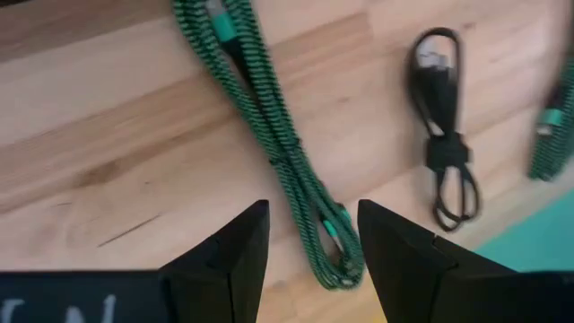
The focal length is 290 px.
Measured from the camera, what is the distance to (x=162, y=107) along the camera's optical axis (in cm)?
12.4

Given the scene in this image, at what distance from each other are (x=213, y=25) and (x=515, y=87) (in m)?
0.195

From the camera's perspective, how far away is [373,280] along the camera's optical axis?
3.64 inches

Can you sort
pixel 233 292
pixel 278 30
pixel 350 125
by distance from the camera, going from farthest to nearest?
pixel 350 125
pixel 278 30
pixel 233 292

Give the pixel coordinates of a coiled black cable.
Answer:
(445, 135)

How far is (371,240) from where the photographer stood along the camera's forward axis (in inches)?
3.64

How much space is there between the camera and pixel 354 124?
15.6 centimetres

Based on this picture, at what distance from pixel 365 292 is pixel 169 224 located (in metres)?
0.126

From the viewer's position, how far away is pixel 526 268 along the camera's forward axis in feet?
0.771

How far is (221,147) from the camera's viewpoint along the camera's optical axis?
0.444 ft

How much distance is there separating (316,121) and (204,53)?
61mm

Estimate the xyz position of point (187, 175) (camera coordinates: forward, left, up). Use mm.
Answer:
(133, 46, -5)

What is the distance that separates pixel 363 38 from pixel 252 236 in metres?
0.120

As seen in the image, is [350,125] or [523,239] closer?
[350,125]

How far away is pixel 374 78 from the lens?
15.4 centimetres

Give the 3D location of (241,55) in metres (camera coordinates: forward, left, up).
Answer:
(0.123, 0.020, 0.046)

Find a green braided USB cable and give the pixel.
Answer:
(268, 117)

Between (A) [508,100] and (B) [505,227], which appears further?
(B) [505,227]

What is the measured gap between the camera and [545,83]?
19.9cm
